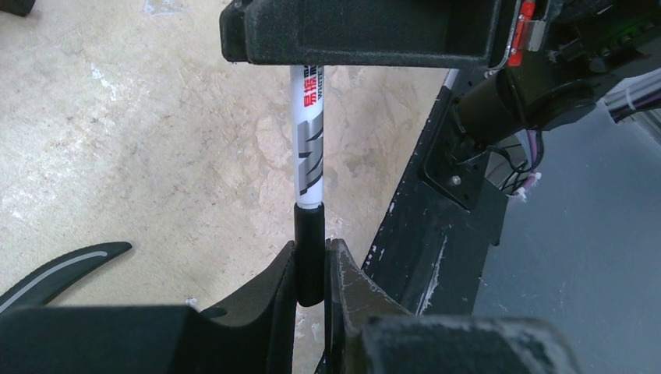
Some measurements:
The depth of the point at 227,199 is 23.9 cm.
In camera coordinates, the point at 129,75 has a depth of 23.5 cm.
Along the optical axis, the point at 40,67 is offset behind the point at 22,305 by 4.4 cm.
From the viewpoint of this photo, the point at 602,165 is 48.4 cm away.
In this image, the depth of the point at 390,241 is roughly 28.8 cm.
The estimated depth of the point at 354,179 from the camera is 29.4 cm.
